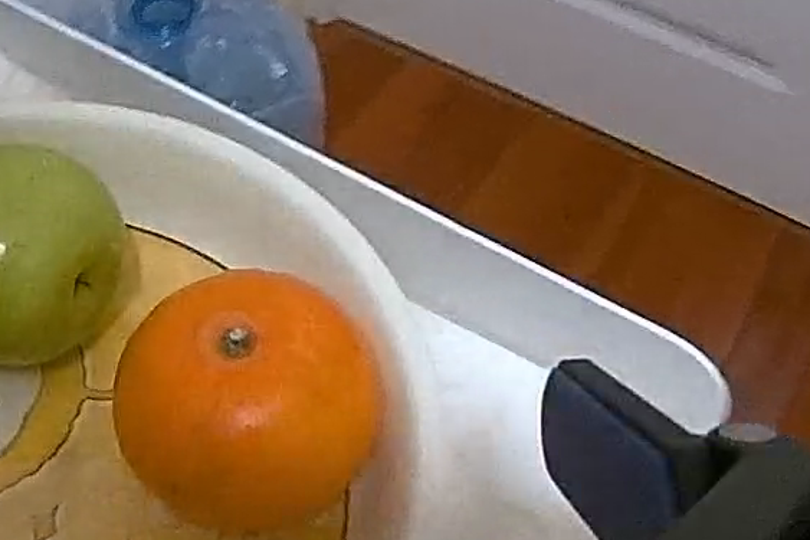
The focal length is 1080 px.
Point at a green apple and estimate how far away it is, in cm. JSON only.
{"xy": [16, 234], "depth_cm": 23.7}
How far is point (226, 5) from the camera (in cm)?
91.0
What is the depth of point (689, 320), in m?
1.155
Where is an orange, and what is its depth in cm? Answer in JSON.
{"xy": [248, 383], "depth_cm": 21.3}
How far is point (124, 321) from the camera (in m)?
0.272
